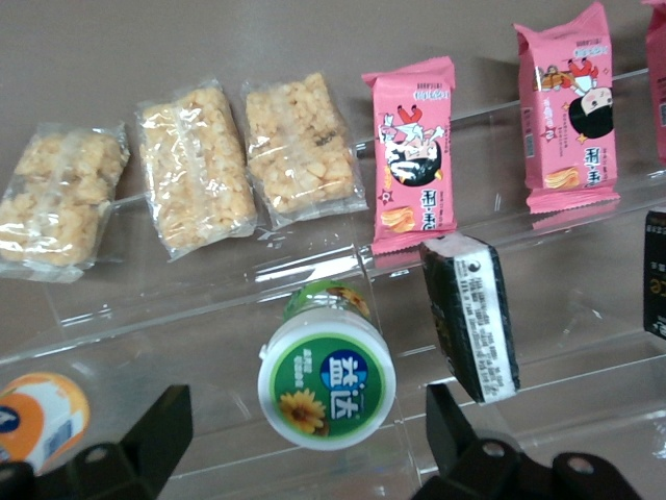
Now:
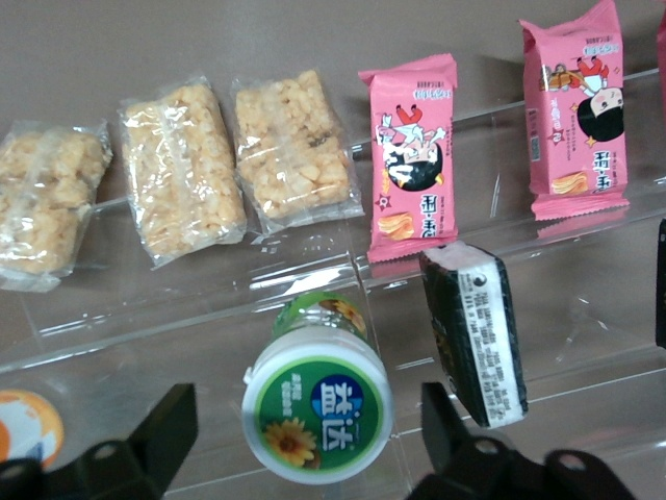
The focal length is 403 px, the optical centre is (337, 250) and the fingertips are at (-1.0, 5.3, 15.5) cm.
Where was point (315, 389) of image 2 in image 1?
[324, 363]
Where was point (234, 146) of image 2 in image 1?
[245, 145]
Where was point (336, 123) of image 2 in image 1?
[341, 123]
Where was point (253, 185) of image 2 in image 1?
[263, 182]
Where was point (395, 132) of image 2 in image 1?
[397, 131]
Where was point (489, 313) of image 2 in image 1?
[483, 296]
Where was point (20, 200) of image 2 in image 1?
[46, 197]
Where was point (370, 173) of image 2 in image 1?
[374, 170]
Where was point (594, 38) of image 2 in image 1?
[584, 40]
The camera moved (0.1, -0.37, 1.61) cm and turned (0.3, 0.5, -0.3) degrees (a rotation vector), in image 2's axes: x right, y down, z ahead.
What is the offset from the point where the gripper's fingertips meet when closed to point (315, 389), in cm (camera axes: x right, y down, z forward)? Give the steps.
In image 1: (324, 363)
Lens distortion: small
Corrected for the turn = (324, 363) rotated by (-0.3, -0.5, 0.3) degrees = (320, 365)
Disparity in y = 365 − 389 = -24 px
Pixels from centre = 365 − 250 = 115 px
Depth = (focal length × move down − pixels from centre × move ahead) / disparity = (403 × (-0.37) − 115 × 1.61) / (-24) = (-149.11 − 185.15) / (-24) = -334.26 / (-24) = 13.9 cm
Right of the camera = (x − centre x) × depth / focal length = (315 − 337) × 13.9 / 403 = -0.8 cm
Down from the camera = (y − centre y) × depth / focal length = (389 − 250) × 13.9 / 403 = 4.8 cm
From the fingertips = (right, down, depth) − fingertips = (-0.8, 4.8, 13.9) − (-1.0, 5.3, 15.5) = (0.2, -0.5, -1.6) cm
Between the fingers? yes
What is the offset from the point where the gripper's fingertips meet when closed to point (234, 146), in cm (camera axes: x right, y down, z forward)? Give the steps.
In image 1: (245, 145)
Lens distortion: small
Corrected for the turn = (245, 145) rotated by (-0.3, -0.5, 0.3) degrees = (242, 147)
Disparity in x = 242 − 234 = 8 px, too small to triangulate
Depth by eye ≈ 26.6 cm
Right of the camera = (x − centre x) × depth / focal length = (234 − 337) × 26.6 / 403 = -6.8 cm
Down from the camera = (y − centre y) × depth / focal length = (146 − 250) × 26.6 / 403 = -6.9 cm
From the fingertips = (right, down, depth) − fingertips = (-6.8, -6.9, 26.6) − (-1.0, 5.3, 15.5) = (-5.8, -12.2, 11.1) cm
Between the fingers? no
